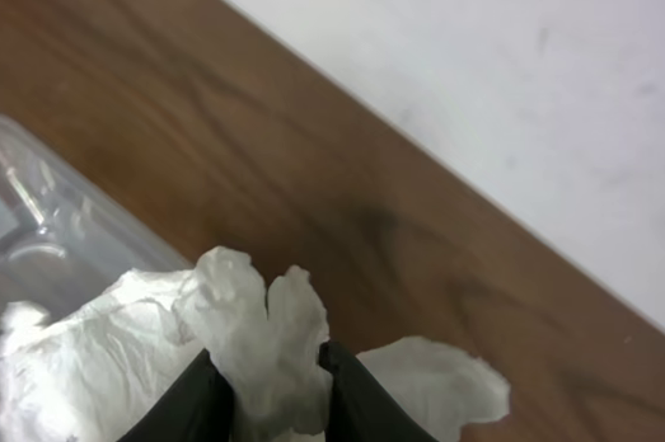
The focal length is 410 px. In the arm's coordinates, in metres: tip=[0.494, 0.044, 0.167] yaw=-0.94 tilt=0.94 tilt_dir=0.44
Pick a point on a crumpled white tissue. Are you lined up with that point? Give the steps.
Crumpled white tissue: at (242, 330)
Where the gripper would land if lowered vertically: (267, 362)
Offset right in the picture: about -0.009 m
Offset up in the picture: about 0.005 m
Picture right, in the arm's axes = (cos(yaw), sin(yaw)) = (cos(-0.94), sin(-0.94)) = (0.590, -0.808)
Picture up, in the arm's axes = (-sin(yaw), cos(yaw)) = (0.808, 0.590)
Move = offset right * picture right + offset up * picture up = -0.009 * (0.590, -0.808) + 0.005 * (0.808, 0.590) = (-0.001, 0.010) m
New position = tip + move = (0.494, 0.044) + (-0.001, 0.010) = (0.493, 0.054) m
Length of the move = sqrt((-0.001)^2 + 0.010^2) = 0.010 m
Lined up (within 0.02 m)? 0.010 < 0.02, so yes
